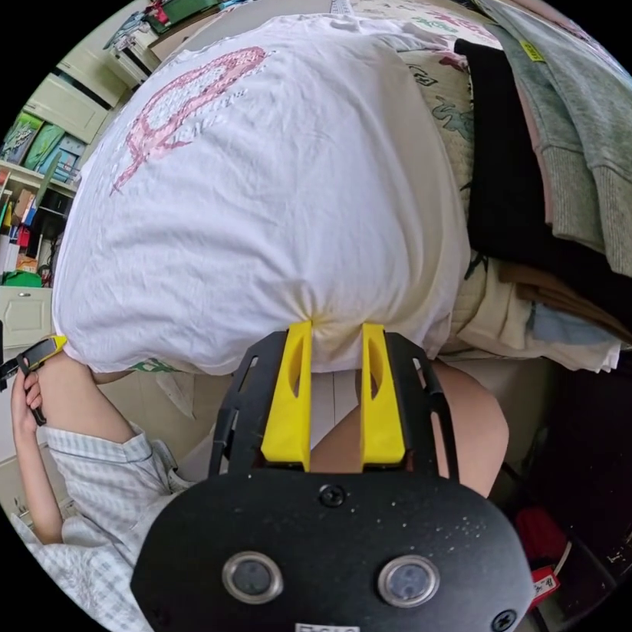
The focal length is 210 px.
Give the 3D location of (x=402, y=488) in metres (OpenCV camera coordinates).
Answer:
(0.021, 0.043, 0.040)

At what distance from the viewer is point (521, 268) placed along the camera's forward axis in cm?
10.9

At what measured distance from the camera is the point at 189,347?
172mm

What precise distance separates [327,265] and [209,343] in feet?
0.38

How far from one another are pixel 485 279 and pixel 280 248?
160mm

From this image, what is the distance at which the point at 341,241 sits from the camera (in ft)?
0.49

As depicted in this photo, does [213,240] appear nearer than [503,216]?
No

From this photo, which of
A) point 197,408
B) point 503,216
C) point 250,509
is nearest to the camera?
point 250,509

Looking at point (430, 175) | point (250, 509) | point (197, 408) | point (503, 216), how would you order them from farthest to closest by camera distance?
point (197, 408), point (430, 175), point (503, 216), point (250, 509)

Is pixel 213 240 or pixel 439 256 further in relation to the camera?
pixel 213 240

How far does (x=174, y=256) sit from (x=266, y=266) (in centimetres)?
9.1

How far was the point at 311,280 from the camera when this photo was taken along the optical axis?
148 mm

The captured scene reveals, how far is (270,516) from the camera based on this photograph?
3.7 cm

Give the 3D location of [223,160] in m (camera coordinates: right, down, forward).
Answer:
(-0.088, -0.143, 0.161)

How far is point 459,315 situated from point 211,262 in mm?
204

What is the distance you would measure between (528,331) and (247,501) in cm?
21.4

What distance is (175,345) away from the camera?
0.17m

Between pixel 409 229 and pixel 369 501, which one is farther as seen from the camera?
pixel 409 229

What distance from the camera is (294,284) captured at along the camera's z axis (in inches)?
5.90

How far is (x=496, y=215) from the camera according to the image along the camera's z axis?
0.11 m

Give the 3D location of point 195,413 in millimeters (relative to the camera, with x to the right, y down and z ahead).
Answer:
(-514, 399, 772)

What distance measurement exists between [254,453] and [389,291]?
12.9 cm

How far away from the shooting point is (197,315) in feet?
0.54
